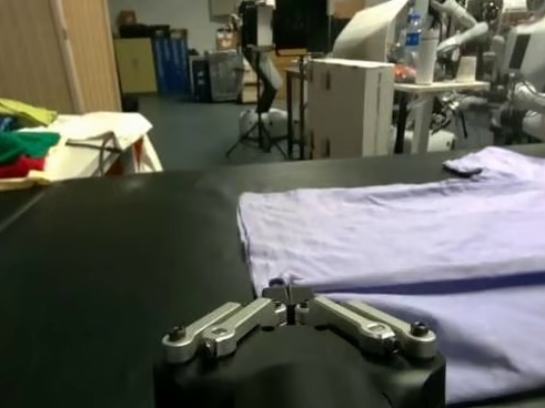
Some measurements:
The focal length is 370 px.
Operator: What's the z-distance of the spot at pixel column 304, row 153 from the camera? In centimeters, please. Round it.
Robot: Depth: 228 centimeters.
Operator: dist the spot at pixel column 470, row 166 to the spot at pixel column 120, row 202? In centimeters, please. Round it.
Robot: The distance is about 49 centimeters.
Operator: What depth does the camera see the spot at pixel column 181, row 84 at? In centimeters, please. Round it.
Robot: It's about 712 centimeters away.
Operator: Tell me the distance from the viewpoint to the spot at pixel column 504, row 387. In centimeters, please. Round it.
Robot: Close to 20 centimeters.
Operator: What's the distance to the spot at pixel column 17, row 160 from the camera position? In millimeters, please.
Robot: About 523 millimeters.
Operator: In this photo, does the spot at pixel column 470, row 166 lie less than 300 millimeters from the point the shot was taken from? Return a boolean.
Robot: false
